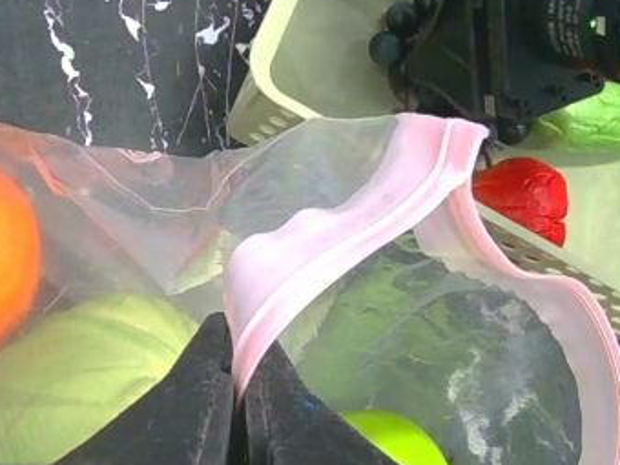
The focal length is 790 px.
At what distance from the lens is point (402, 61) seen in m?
0.439

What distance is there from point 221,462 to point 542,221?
34.8 cm

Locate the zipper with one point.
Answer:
(349, 223)

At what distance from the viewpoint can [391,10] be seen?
1.421 feet

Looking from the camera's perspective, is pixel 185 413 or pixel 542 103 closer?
pixel 185 413

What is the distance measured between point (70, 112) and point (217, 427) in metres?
0.319

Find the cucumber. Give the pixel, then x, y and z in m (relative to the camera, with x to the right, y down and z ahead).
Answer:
(609, 121), at (0.164, -0.061, 0.447)

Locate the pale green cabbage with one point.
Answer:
[77, 372]

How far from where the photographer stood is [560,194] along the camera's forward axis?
1.378 feet

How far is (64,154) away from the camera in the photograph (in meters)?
0.367

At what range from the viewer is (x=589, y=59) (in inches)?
12.09

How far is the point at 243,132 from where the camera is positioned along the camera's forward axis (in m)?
0.397

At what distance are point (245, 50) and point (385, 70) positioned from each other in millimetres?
80

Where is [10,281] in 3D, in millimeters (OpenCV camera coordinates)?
(-108, 18, 274)

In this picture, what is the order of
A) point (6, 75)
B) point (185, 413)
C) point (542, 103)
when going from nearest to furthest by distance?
point (185, 413) → point (542, 103) → point (6, 75)

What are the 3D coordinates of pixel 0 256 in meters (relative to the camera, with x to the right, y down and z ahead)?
(-0.110, 0.008, 0.272)

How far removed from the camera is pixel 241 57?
425 millimetres

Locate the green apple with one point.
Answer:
(392, 440)

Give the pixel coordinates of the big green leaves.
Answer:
(429, 347)

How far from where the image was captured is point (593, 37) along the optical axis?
297 mm

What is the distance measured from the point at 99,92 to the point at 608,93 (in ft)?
0.902
